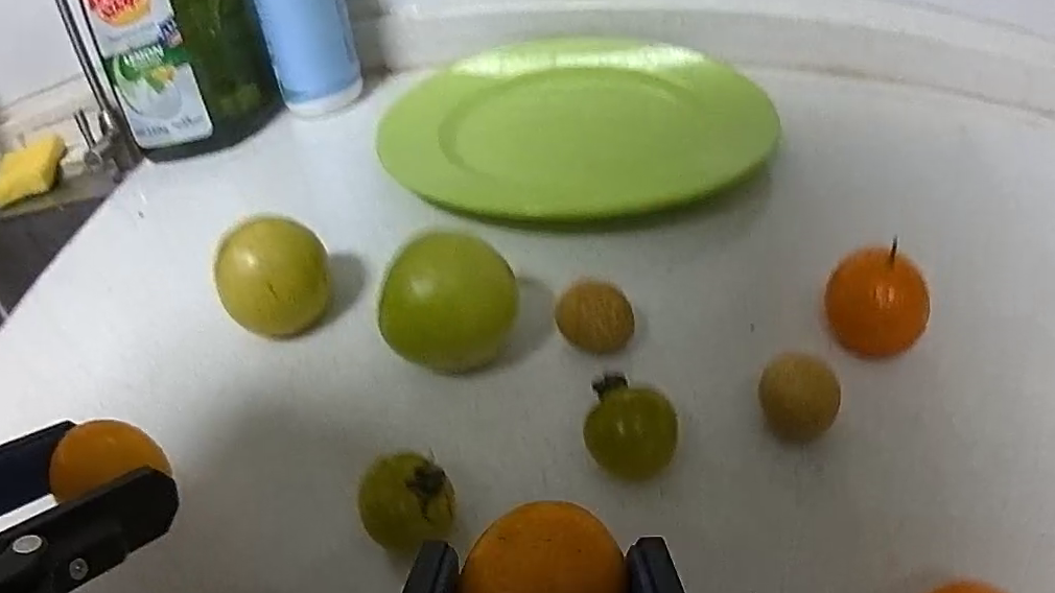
Reading this photo right to left, which comes first, the green apple at (446, 313) or the stemmed tangerine at (877, 303)? Answer in JSON. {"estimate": "the stemmed tangerine"}
Suppose a robot labels objects in order along a horizontal pass, and the yellow apple at (274, 290) gets an earlier label than the stemmed tangerine at (877, 303). Did it start at the right or left? Answer in JSON. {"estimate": "left"}
Which sits closer to the frame's left border: the yellow apple at (274, 290) or the green apple at (446, 313)? Answer in JSON. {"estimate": "the yellow apple"}
